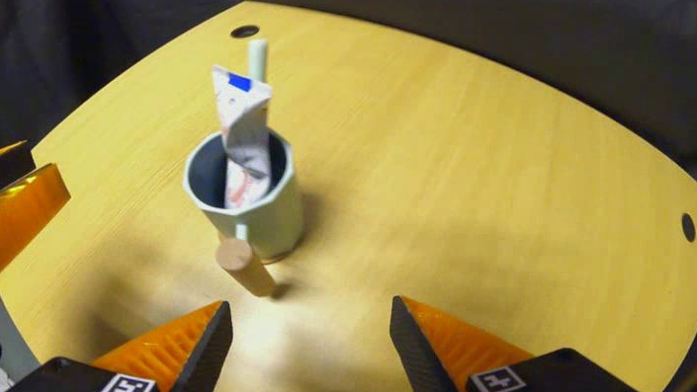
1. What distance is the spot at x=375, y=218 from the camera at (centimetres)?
38.4 centimetres
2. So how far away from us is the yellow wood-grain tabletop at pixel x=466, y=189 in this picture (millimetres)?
409 millimetres
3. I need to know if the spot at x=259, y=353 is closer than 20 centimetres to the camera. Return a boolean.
false
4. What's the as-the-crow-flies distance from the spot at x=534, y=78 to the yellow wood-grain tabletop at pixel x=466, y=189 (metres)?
0.326 metres
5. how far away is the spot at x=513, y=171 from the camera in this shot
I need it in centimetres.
42.7 centimetres
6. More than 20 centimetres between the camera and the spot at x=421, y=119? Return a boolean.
true
